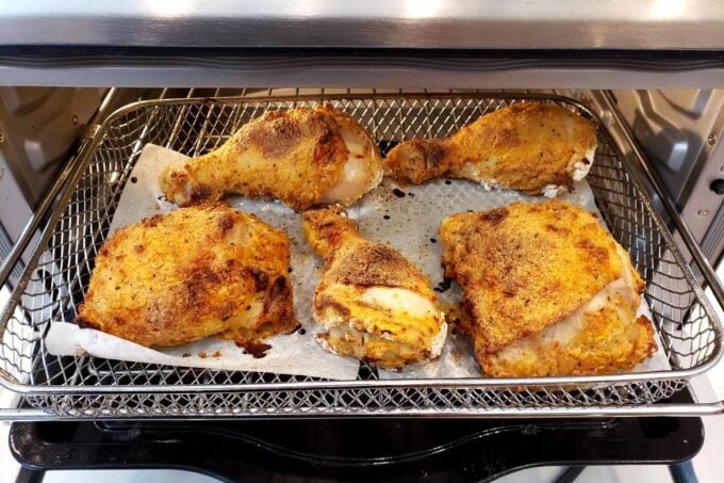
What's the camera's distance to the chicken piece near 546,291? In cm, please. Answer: 39.7
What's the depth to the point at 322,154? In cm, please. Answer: 46.3
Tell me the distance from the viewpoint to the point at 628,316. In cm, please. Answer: 39.7
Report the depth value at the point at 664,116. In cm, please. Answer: 44.1
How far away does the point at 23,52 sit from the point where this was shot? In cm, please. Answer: 35.2
